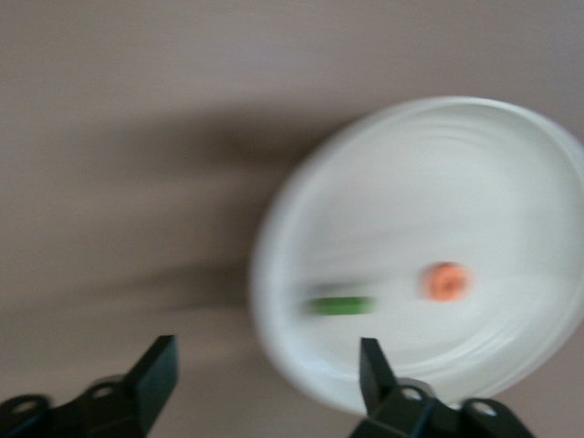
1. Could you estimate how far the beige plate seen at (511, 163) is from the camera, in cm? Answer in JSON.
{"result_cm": 20}
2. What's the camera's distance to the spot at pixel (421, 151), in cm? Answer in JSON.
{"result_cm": 19}
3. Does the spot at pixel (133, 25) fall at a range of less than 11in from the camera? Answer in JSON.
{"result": true}
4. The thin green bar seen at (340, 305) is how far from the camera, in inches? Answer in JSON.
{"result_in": 8}
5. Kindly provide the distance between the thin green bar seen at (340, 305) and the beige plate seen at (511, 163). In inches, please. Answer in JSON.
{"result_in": 5}
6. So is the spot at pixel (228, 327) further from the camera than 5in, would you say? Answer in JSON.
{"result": true}
